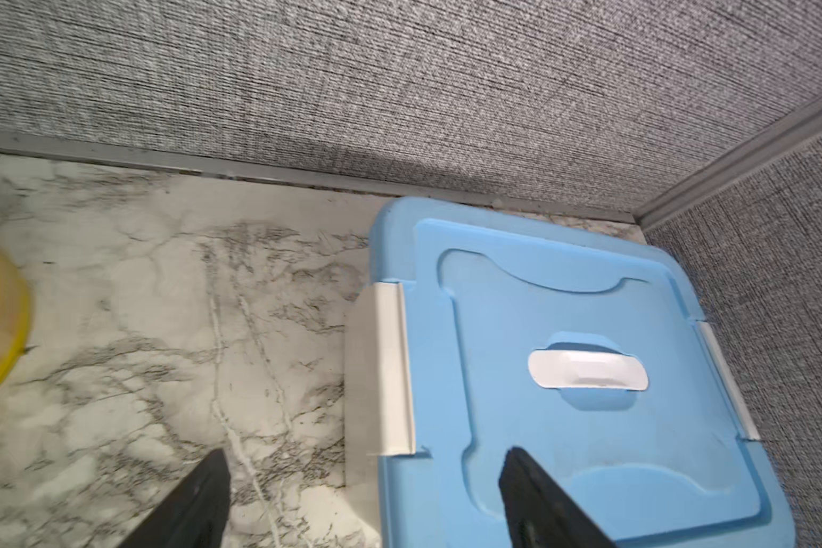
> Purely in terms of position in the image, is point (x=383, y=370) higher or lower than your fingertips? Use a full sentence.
Point (x=383, y=370) is higher in the image.
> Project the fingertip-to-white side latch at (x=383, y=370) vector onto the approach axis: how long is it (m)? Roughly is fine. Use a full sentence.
Along the tool axis, the white side latch at (x=383, y=370) sits beyond the tool tip by 0.10m.
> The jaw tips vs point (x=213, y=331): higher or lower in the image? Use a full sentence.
The jaw tips are lower in the image.
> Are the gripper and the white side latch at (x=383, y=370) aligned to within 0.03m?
nope
